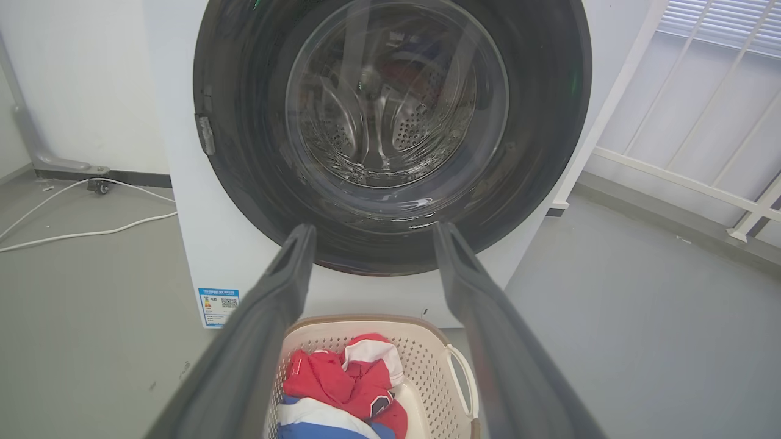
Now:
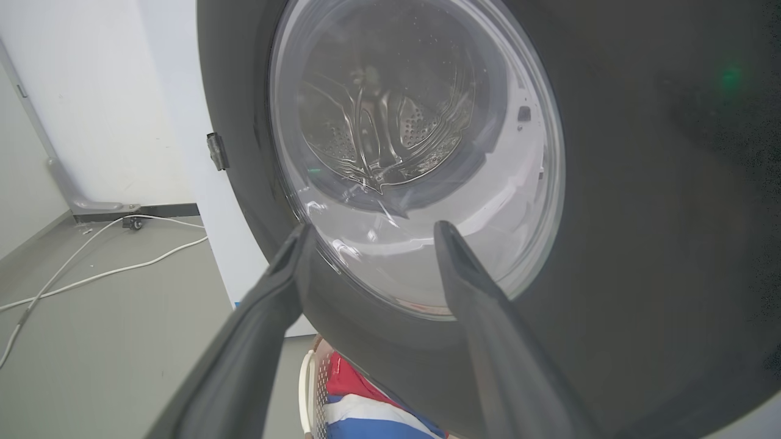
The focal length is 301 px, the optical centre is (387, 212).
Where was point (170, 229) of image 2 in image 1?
[138, 198]
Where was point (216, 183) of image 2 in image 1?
[199, 163]
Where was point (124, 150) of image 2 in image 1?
[99, 108]
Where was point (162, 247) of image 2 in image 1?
[127, 216]
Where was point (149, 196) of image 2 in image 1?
[120, 160]
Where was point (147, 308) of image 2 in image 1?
[102, 279]
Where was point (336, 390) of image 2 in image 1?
[293, 391]
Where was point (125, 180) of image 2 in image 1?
[97, 139]
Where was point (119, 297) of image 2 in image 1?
[73, 264]
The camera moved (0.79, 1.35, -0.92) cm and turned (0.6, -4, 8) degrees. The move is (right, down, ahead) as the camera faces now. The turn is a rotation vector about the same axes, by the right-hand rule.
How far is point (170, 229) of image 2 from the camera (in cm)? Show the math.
Same point in image 1: (138, 198)
Lens distortion: small
Without the rotation = (138, 198) rotated by (-0.6, 4, -8) degrees = (172, 233)
Disparity in y = 233 - 229 = 4 px, too small to triangulate
Depth by eye ≈ 100.9 cm
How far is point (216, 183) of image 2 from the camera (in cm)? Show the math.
Same point in image 1: (199, 163)
Lens distortion: small
Without the rotation = (199, 163) rotated by (-0.6, 4, -8) degrees = (223, 192)
Disparity in y = 192 - 183 = 9 px, too small to triangulate
Depth by eye ≈ 42.5 cm
